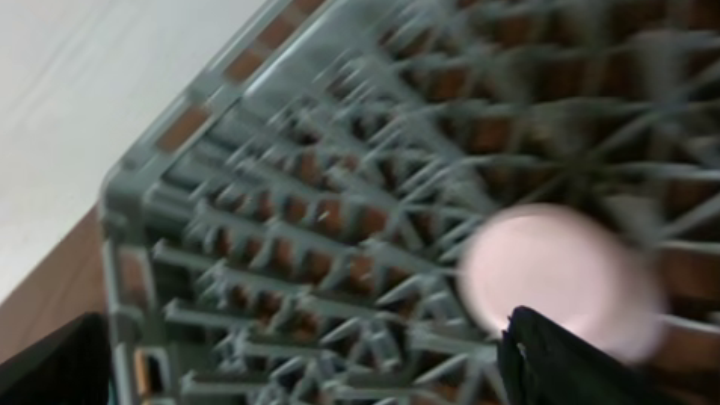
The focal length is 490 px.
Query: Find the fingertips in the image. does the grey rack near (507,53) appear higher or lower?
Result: higher
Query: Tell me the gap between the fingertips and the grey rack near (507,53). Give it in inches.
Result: 12.0
